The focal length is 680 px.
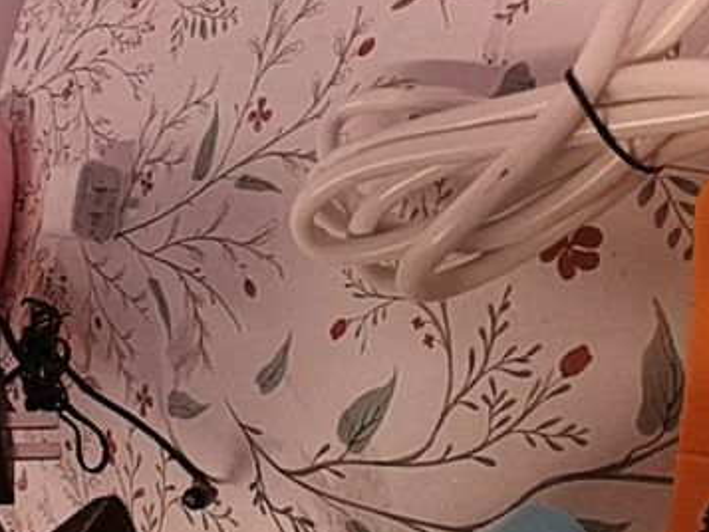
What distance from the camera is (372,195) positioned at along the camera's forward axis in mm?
170

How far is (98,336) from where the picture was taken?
338 mm

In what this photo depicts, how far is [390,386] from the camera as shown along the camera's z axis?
20.3 centimetres

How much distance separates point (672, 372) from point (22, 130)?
48.4cm

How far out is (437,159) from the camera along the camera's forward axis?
150 mm

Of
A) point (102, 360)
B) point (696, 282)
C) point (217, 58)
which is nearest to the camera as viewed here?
point (696, 282)

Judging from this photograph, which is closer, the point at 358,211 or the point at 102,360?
the point at 358,211

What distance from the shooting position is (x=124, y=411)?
30.6cm

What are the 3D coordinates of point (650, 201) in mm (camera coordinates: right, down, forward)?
(72, -15, 154)

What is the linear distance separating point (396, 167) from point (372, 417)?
89mm

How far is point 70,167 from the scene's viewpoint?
32.5 cm

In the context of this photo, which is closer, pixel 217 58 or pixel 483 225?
pixel 483 225

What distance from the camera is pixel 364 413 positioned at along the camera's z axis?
210 millimetres

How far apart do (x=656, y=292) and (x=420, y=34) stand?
0.114 metres

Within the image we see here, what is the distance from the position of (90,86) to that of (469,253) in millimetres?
315

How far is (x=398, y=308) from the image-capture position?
0.205 meters

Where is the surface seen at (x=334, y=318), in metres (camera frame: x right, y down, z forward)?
(-0.007, 0.017, 0.223)
